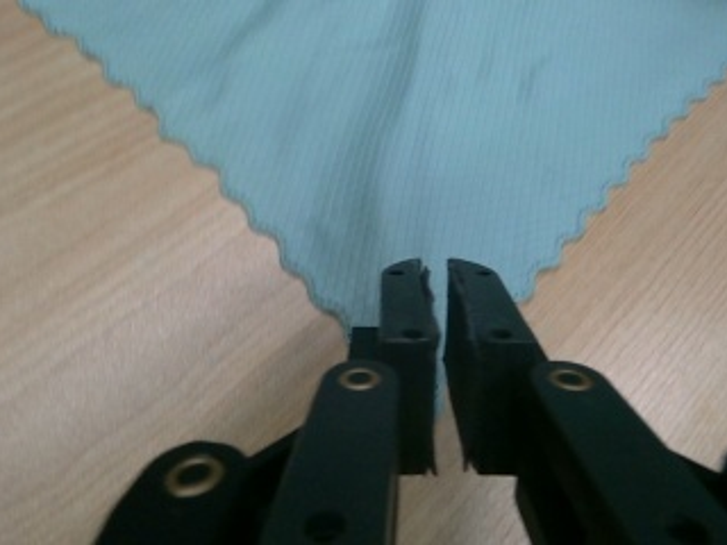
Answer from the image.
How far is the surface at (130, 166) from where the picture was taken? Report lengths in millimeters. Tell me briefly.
Roughly 146 millimeters from the viewpoint.
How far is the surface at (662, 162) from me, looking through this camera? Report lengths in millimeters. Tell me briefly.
Estimated at 159 millimeters.
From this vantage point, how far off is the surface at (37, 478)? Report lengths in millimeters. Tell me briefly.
It's roughly 112 millimeters from the lens.
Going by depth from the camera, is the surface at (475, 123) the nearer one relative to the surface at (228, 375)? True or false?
false
